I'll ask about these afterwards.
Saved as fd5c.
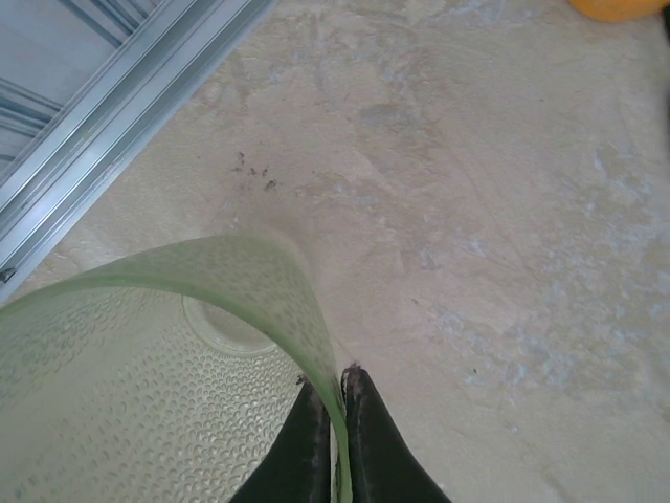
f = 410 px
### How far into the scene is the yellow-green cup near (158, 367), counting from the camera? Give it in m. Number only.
0.13

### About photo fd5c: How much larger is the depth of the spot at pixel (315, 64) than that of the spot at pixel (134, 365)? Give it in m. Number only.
0.06

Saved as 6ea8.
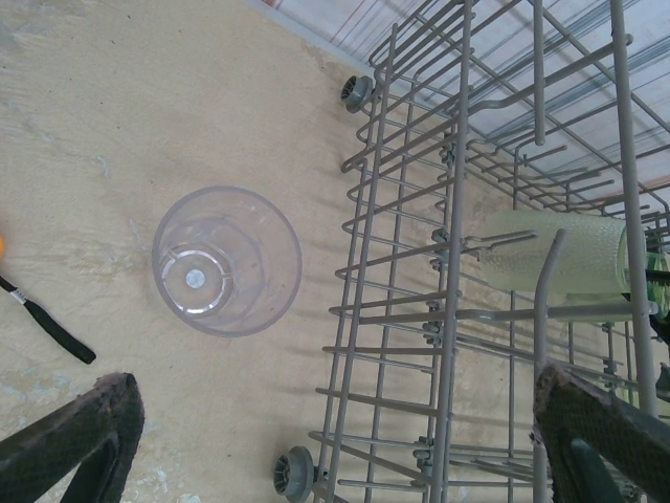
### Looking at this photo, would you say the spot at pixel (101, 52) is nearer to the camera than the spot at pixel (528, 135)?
Yes

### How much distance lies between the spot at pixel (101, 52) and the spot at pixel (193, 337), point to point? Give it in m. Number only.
0.22

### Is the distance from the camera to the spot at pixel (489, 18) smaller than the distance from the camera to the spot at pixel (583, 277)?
No

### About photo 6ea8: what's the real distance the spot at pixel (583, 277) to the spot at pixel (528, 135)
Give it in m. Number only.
0.23

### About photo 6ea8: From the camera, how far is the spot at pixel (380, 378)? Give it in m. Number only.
0.35

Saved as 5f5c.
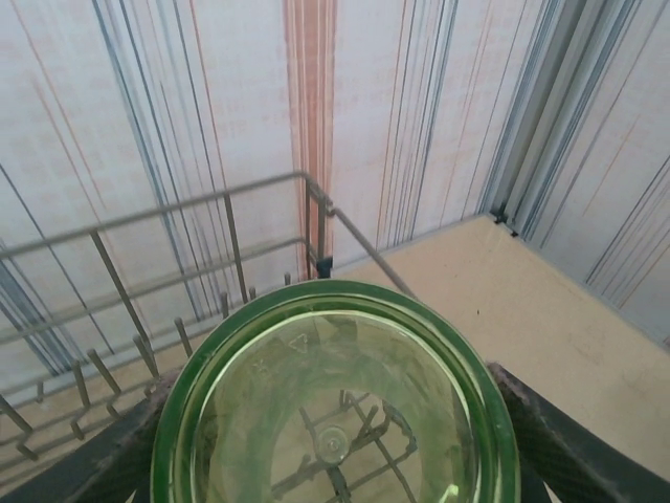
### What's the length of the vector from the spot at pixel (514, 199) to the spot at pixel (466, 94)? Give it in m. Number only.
0.19

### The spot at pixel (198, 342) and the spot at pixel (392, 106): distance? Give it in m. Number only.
0.29

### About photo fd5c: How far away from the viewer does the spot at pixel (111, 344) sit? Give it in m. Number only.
0.12

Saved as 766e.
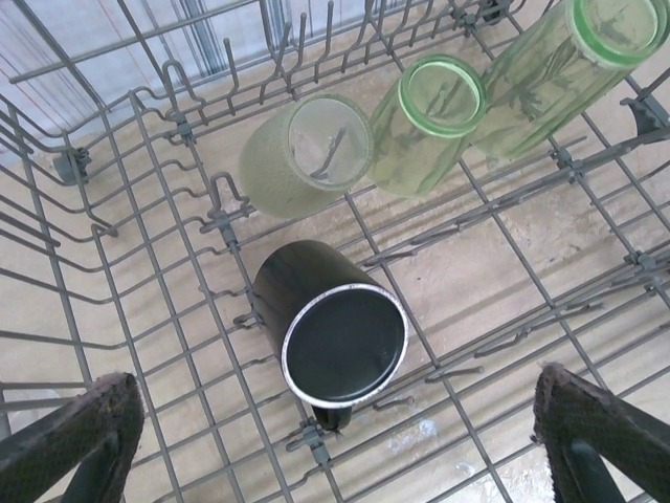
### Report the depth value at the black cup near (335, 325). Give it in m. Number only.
0.23

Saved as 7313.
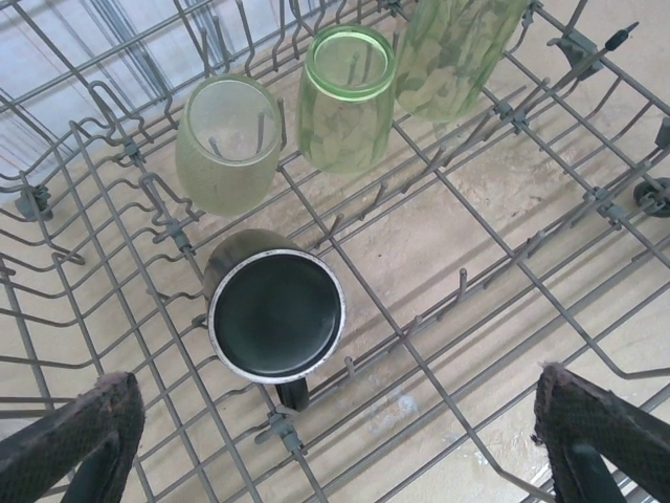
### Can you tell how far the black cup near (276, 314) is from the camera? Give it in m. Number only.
0.24

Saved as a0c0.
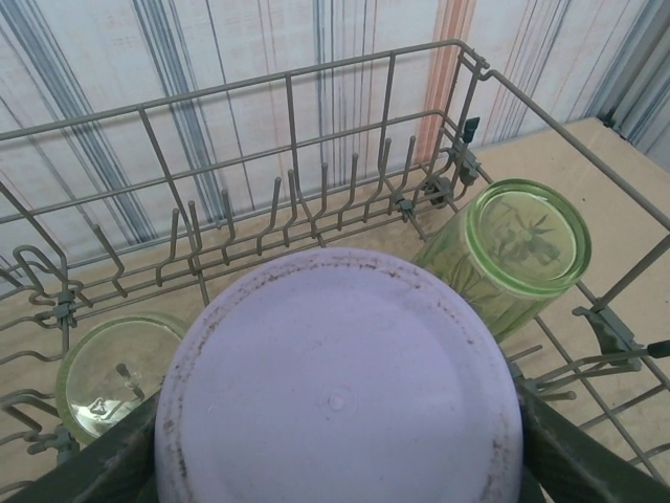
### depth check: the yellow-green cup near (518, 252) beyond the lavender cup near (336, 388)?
Yes

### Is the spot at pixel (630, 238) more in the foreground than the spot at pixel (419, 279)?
No

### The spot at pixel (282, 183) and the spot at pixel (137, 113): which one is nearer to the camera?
spot at pixel (137, 113)

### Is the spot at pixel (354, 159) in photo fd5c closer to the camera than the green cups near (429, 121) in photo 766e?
Yes

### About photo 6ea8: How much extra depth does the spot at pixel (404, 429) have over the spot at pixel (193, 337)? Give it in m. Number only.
0.08

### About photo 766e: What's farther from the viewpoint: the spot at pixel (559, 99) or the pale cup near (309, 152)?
spot at pixel (559, 99)

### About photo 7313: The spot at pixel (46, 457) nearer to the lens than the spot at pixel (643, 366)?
Yes

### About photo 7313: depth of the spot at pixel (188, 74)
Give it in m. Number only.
0.48

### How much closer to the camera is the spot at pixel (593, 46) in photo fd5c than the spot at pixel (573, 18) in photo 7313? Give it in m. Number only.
0.14

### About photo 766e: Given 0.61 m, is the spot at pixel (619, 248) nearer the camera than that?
Yes

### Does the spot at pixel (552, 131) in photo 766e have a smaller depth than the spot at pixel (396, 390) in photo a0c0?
No

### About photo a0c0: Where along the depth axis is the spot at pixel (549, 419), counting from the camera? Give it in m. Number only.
0.07

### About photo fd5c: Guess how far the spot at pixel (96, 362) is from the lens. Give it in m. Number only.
0.12

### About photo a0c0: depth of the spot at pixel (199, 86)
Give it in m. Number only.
0.35

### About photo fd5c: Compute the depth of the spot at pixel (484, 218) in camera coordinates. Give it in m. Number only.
0.19

